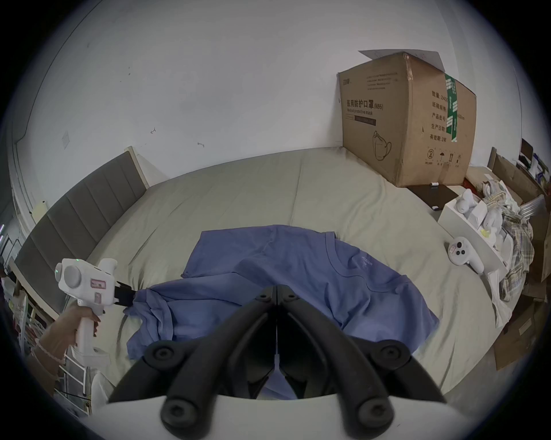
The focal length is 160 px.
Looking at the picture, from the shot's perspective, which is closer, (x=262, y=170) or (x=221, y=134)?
(x=262, y=170)

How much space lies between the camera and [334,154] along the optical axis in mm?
816

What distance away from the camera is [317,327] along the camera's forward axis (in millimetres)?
61

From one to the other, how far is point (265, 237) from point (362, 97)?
766 mm

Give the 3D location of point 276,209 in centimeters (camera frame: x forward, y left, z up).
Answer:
(47.6, -0.4, 3.2)

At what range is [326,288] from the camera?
0.246m

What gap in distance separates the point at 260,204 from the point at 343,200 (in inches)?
10.09

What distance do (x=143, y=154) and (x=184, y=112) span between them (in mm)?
479

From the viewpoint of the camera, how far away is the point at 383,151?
1.728 ft

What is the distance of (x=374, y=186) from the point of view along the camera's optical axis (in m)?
0.500

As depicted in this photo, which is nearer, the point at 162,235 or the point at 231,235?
the point at 231,235

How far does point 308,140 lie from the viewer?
942 millimetres

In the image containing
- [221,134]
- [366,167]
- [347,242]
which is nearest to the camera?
[347,242]

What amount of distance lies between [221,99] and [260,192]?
697 millimetres

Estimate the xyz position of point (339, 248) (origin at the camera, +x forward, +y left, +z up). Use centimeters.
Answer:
(30.2, -12.6, -5.5)

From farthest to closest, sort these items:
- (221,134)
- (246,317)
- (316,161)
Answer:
(221,134) → (316,161) → (246,317)

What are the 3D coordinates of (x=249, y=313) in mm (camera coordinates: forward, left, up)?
(74, 13, -48)

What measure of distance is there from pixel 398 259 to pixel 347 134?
0.852 m

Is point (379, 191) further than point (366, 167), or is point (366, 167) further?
point (366, 167)

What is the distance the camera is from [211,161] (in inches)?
39.35

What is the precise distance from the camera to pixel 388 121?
0.439 m

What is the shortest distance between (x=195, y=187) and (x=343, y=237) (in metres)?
0.705

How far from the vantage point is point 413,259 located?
0.856 ft
